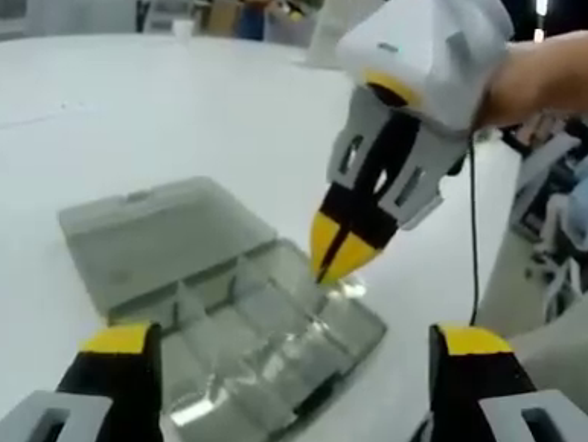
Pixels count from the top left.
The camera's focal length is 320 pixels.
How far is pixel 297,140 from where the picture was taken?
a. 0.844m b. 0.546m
b. 0.546m
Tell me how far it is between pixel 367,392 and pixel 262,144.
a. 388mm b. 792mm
a. 388mm
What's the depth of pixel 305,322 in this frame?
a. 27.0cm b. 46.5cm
a. 27.0cm
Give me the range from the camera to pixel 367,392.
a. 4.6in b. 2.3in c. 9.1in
c. 9.1in
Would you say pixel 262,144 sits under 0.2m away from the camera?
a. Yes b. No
b. No
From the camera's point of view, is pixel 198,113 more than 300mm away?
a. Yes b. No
a. Yes
